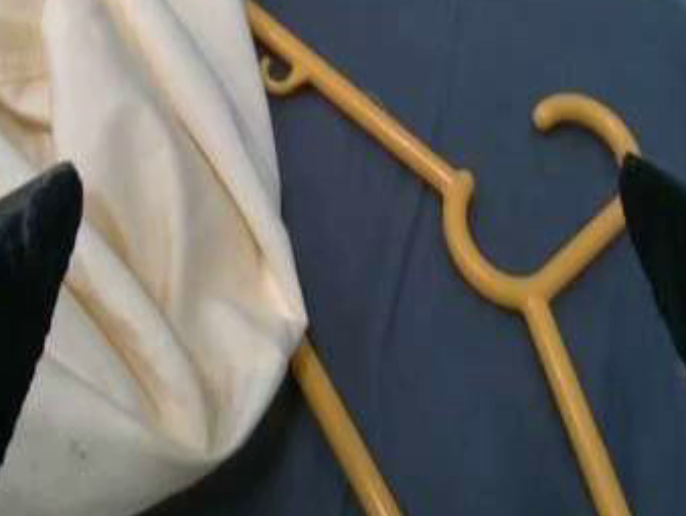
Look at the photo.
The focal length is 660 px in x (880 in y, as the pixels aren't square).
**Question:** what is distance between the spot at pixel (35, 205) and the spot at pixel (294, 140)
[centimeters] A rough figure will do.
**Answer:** Best guess: 22 centimeters.

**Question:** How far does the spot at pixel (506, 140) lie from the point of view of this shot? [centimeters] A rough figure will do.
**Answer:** I'd estimate 35 centimeters.

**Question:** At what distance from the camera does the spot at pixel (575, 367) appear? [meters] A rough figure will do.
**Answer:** Close to 0.29 meters.

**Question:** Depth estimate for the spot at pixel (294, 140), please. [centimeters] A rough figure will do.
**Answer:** Depth: 32 centimeters.

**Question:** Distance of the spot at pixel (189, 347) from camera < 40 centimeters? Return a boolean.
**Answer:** true

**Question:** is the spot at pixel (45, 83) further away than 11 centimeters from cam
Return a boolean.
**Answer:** true

